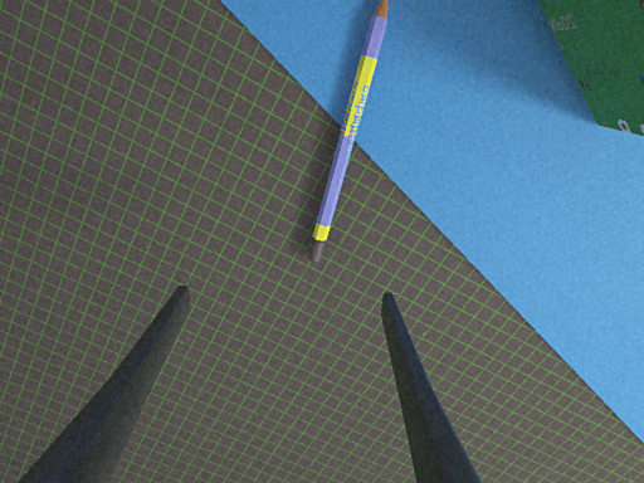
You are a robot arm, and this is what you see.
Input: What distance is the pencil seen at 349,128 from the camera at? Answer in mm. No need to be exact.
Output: By my estimate, the pencil seen at 349,128 is 226 mm from the camera.
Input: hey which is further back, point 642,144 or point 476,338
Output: From the camera's viewpoint, the farther of point 642,144 and point 476,338 is point 476,338.
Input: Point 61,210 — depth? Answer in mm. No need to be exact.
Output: The camera is separated from point 61,210 by 254 mm.
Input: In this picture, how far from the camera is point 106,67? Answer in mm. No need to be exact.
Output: From the lens, point 106,67 is about 225 mm away.
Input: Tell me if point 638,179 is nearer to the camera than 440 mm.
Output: yes
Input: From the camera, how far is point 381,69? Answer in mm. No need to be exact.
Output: By my estimate, point 381,69 is 222 mm from the camera.
